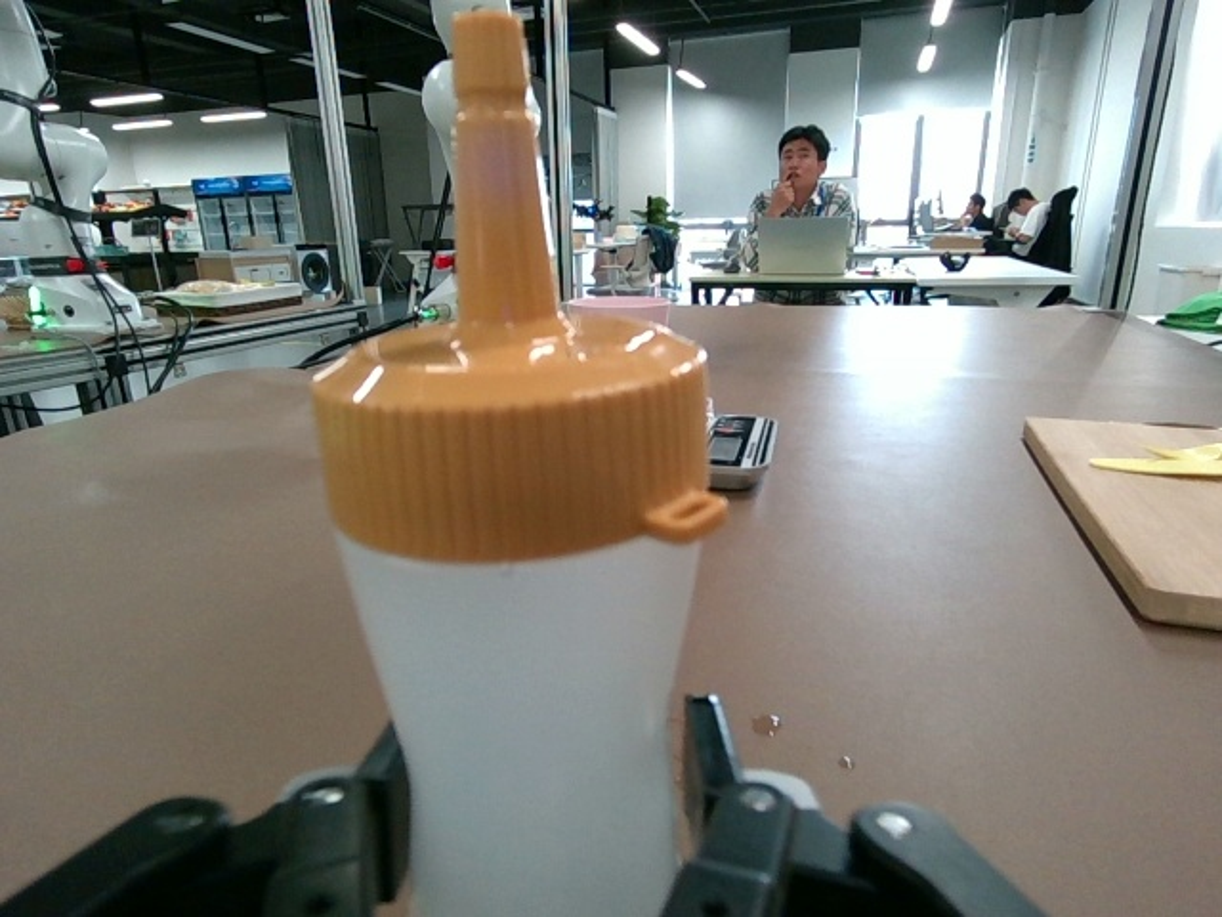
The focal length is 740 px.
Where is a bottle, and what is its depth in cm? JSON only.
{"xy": [526, 648], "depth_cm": 9.0}
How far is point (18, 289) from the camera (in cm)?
145.5
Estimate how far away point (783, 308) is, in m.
1.628
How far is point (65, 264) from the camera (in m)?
1.445
